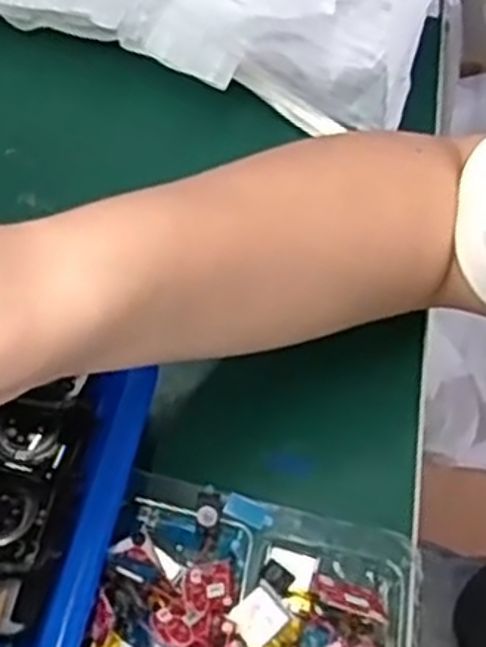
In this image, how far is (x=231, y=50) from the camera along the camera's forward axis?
1.413 ft

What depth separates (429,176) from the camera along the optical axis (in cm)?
33.4

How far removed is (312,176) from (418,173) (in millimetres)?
51

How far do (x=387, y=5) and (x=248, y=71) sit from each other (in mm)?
73

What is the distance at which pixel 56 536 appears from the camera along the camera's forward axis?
30.9 centimetres

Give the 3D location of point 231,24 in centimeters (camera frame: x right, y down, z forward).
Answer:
(-0.5, -13.8, 41.6)

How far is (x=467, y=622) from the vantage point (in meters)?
0.468

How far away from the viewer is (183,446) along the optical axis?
1.202ft

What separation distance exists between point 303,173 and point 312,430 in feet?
0.385

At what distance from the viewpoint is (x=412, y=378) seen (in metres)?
0.380

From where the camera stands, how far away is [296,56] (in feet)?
1.463

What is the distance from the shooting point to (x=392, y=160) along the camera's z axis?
0.327 metres

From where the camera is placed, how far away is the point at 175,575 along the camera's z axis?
33.2 centimetres

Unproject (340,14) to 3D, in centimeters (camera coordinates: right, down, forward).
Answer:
(4.7, -14.9, 43.5)

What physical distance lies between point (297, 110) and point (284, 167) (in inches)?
6.47

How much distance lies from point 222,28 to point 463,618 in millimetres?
308

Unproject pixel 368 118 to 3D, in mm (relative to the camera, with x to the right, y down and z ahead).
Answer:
(62, -101, 452)

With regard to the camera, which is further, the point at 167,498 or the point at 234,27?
the point at 234,27

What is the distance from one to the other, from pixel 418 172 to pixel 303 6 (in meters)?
0.146
